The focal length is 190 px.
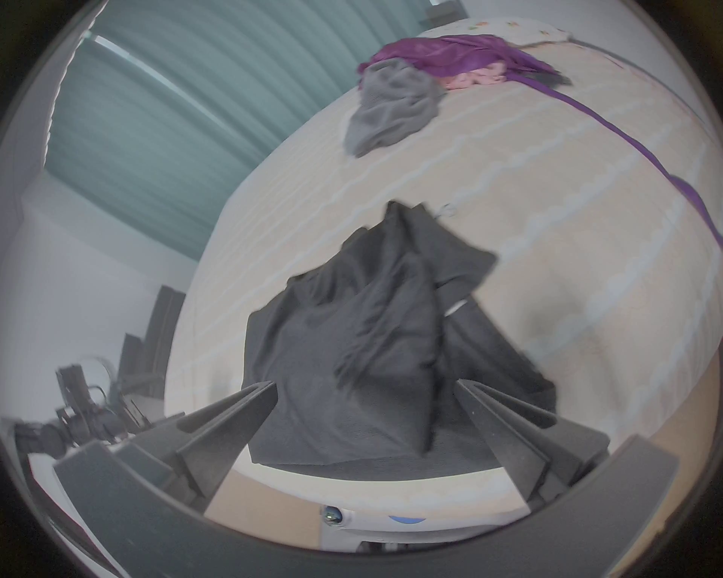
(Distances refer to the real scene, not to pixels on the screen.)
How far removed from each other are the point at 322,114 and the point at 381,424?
1.163m

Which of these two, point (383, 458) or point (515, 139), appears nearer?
point (383, 458)

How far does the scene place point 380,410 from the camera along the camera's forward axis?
0.413ft

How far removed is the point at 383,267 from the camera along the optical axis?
0.172 meters

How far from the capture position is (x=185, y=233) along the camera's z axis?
64.78 inches

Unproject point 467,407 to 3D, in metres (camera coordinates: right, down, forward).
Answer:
(0.050, 0.056, 0.077)

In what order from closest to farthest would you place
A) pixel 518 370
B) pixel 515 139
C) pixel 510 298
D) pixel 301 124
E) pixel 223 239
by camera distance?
pixel 518 370
pixel 510 298
pixel 515 139
pixel 223 239
pixel 301 124

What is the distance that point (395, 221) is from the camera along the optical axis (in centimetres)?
17.9

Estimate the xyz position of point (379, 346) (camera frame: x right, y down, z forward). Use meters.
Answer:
(0.014, 0.045, 0.149)

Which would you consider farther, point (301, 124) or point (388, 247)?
point (301, 124)

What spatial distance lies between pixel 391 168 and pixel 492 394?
284 millimetres

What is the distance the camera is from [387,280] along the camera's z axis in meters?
0.165

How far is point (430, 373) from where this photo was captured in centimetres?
12.2

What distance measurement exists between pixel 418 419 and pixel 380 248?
143 millimetres

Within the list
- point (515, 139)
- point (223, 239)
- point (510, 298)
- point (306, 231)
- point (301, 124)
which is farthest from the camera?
point (301, 124)

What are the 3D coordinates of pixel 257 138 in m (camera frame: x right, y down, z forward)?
(-0.778, -1.125, 1.120)

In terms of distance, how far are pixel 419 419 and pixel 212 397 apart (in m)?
0.397

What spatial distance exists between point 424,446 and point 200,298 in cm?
77.0

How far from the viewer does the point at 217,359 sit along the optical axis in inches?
12.96

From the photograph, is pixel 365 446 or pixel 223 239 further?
pixel 223 239

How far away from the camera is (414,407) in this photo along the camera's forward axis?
0.380 feet

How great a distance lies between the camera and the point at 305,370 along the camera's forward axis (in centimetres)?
17.8

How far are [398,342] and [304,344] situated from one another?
0.332ft
